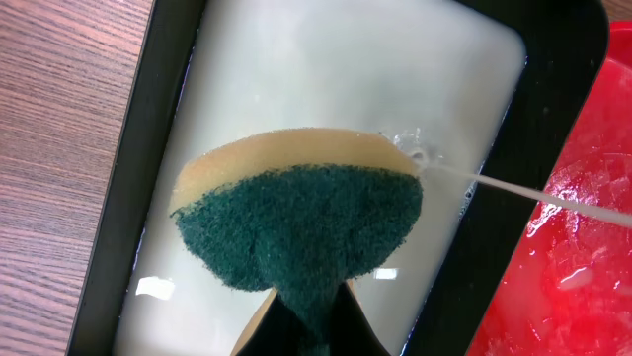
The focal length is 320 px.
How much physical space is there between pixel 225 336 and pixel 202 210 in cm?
15.0

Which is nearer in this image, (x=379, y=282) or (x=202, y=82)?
(x=202, y=82)

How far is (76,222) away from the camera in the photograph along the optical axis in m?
0.17

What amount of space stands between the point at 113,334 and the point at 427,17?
24.2cm

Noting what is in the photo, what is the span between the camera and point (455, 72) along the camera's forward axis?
0.17 metres

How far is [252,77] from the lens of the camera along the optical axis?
16.2 centimetres

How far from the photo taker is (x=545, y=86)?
163 millimetres

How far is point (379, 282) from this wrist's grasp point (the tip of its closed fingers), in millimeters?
111

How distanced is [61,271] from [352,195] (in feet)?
0.60

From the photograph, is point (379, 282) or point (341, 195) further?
point (379, 282)

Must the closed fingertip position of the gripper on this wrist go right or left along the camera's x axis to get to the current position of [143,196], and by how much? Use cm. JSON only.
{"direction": "left", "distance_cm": 8.4}

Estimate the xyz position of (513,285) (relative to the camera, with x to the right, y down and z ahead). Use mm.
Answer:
(132, 71, 212)

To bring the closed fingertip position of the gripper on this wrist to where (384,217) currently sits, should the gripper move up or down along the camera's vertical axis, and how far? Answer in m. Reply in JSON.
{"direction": "up", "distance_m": 0.025}

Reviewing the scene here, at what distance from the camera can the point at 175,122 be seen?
16.1 centimetres

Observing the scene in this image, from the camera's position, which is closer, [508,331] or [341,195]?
[341,195]

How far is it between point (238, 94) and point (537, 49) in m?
0.16

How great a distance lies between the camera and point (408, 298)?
0.20m

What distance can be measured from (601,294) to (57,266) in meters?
0.35

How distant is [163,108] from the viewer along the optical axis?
0.483 feet

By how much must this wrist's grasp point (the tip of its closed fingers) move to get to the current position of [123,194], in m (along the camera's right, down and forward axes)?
(-0.082, -0.027, 0.041)

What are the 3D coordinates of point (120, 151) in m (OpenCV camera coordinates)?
(-0.076, -0.010, 0.123)

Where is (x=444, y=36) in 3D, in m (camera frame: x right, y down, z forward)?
(0.069, -0.076, 0.170)

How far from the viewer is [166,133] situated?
0.523ft

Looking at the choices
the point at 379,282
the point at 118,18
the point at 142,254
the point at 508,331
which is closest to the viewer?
the point at 118,18

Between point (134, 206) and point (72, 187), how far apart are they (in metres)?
0.04

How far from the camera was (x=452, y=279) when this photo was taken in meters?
0.19

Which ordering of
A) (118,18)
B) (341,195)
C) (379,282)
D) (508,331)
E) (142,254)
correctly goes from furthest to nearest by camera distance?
(508,331)
(379,282)
(142,254)
(118,18)
(341,195)
